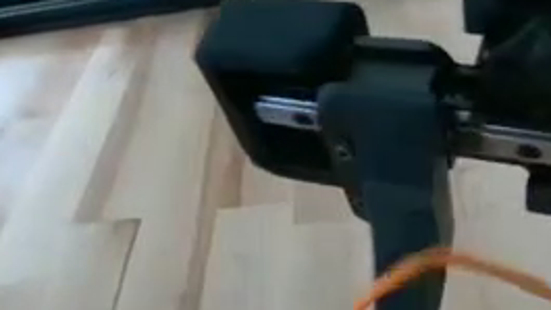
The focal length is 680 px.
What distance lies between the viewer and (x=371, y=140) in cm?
15.5

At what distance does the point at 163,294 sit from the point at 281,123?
0.560ft

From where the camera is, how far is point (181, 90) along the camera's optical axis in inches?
19.82

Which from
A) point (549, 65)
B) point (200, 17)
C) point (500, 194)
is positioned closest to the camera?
point (549, 65)

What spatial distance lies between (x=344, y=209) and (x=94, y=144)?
7.57 inches

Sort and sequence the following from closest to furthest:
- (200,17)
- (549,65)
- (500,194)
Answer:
(549,65) < (500,194) < (200,17)

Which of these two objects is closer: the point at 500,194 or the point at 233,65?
the point at 233,65

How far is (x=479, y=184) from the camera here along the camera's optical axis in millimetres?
358

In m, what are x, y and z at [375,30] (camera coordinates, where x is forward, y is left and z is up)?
(0.526, -0.076, 0.094)

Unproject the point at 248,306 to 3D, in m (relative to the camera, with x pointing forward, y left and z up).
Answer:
(0.315, 0.013, -0.072)

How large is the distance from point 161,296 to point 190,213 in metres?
0.064

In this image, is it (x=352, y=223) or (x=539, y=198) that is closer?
(x=539, y=198)

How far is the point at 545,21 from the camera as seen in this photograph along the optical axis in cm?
15.2

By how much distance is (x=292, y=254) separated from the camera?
339 mm

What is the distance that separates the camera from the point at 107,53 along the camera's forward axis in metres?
0.578

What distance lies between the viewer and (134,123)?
1.563 ft

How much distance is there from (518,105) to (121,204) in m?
0.284

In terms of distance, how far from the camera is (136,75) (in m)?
0.536

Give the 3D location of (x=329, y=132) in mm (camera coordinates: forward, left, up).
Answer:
(163, -13, 5)

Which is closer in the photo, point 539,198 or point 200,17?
point 539,198

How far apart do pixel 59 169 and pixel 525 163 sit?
0.344m

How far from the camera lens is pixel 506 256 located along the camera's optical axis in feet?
1.022

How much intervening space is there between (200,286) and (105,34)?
345mm
